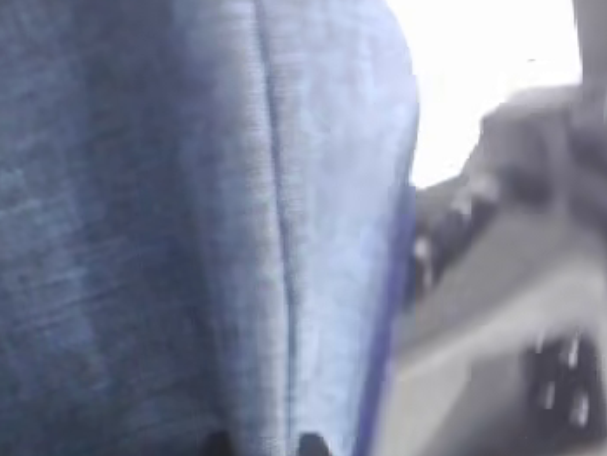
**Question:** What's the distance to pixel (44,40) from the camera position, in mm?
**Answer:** 127mm

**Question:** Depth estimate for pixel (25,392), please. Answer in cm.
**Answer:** 11.8cm

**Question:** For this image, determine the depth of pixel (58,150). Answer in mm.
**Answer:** 124mm

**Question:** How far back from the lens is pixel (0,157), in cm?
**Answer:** 12.3cm

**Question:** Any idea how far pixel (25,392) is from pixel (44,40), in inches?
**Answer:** 2.0in

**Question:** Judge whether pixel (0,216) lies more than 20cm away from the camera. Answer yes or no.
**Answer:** No

